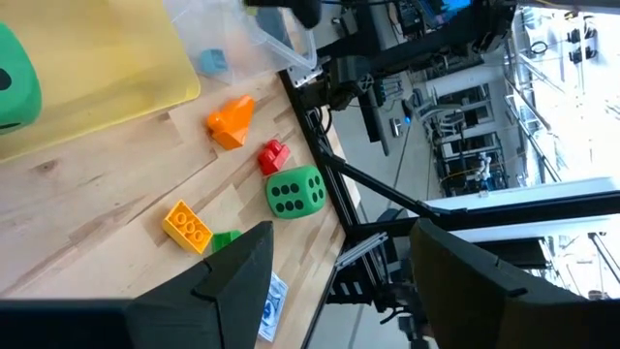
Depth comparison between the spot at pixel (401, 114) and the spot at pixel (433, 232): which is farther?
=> The spot at pixel (401, 114) is the farther one.
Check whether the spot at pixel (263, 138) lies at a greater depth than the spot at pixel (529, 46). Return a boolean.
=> False
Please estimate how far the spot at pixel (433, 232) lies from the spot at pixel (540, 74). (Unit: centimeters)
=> About 562.7 centimeters apart.
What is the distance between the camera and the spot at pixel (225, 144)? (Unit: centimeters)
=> Looks like 47.2 centimeters.
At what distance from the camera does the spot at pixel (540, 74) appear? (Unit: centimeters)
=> About 445.4 centimeters from the camera.
